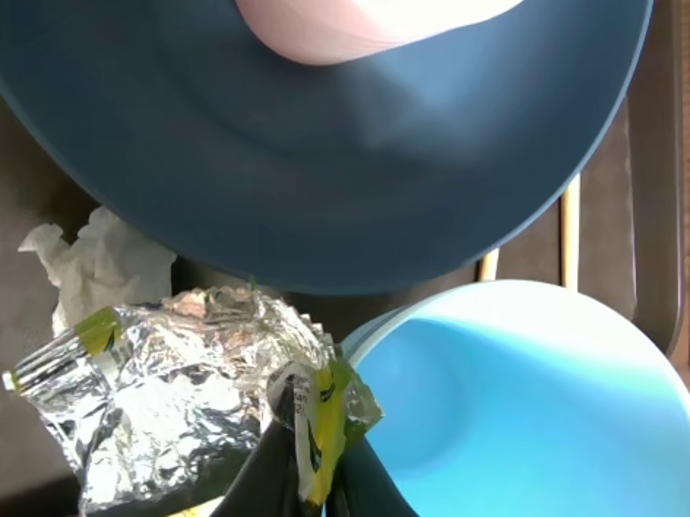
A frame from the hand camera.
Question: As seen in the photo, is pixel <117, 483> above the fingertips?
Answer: no

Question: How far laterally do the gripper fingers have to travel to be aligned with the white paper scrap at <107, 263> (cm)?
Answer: left 5.5 cm

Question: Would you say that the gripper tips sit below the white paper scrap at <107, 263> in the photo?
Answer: yes

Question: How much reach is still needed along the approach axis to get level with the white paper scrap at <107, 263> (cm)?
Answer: approximately 4.8 cm

